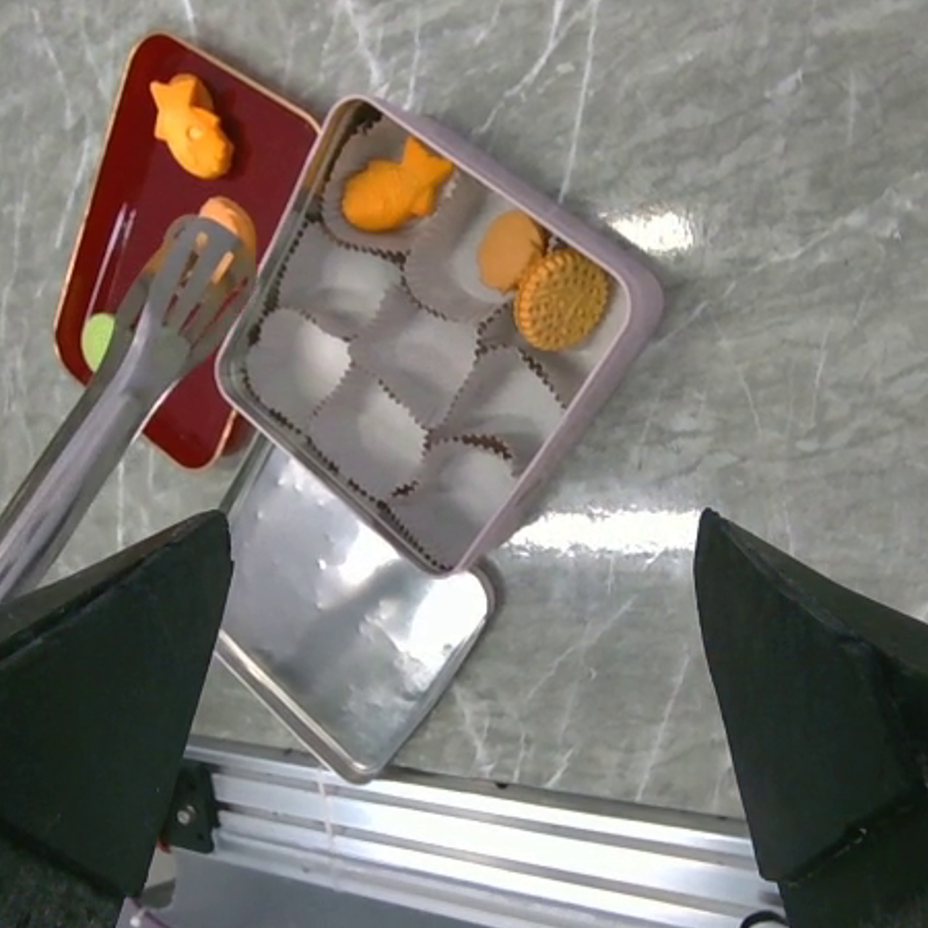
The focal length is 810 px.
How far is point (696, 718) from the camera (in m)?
0.42
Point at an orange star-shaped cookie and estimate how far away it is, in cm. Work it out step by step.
Position in the image: (192, 124)
Opposite edges: (168, 81), (210, 178)
Size in the image = sqrt((210 - 168)^2 + (178 - 81)^2) = 106 px
Physical size: about 6.1 cm
Depth = focal length * physical size / size in the image = 810 * 6.1 / 106 = 46.6 cm
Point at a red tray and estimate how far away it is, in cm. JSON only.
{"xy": [141, 87], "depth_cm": 49.4}
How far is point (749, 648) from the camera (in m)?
0.12
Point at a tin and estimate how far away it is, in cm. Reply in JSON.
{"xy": [636, 324], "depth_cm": 35.9}
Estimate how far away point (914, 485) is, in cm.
35.7
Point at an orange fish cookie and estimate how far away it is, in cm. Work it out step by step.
Position in the image: (394, 186)
Opposite edges: (377, 159), (416, 217)
Size in the image = sqrt((416 - 377)^2 + (217 - 159)^2) = 70 px
Physical size: about 3.6 cm
Depth = focal length * physical size / size in the image = 810 * 3.6 / 70 = 41.7 cm
